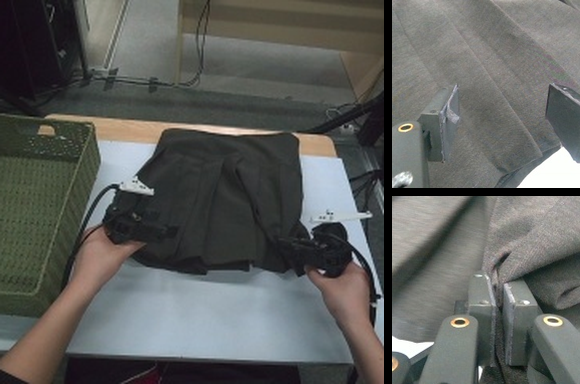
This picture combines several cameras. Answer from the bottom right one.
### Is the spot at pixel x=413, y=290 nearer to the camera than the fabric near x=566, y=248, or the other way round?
Pretty sure it's the fabric near x=566, y=248.

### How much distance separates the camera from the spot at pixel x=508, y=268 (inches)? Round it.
4 inches, roughly.

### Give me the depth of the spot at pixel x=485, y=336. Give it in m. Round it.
0.09 metres from the camera.

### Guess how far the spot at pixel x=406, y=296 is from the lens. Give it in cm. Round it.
That's 16 centimetres.

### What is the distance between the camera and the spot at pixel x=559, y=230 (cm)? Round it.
Estimated at 10 centimetres.

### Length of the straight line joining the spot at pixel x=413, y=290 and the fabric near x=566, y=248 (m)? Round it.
Approximately 0.11 metres.

